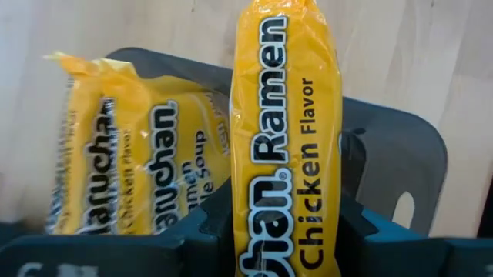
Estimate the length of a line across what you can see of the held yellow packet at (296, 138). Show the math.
True size ≈ 2.9 cm
Endpoints: (231, 138), (339, 138)
Size in the image = 339 - 231 = 108 px
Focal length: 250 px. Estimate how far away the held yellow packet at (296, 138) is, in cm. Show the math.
Distance from the camera = focal length * true size / size in the image = 250 * 2.9 / 108 = 6.7 cm
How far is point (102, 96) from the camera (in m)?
0.119
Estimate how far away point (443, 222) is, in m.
0.201
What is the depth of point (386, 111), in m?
0.204
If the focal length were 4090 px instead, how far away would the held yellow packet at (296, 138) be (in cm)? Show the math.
Distance from the camera = focal length * true size / size in the image = 4090 * 2.9 / 108 = 109.8 cm
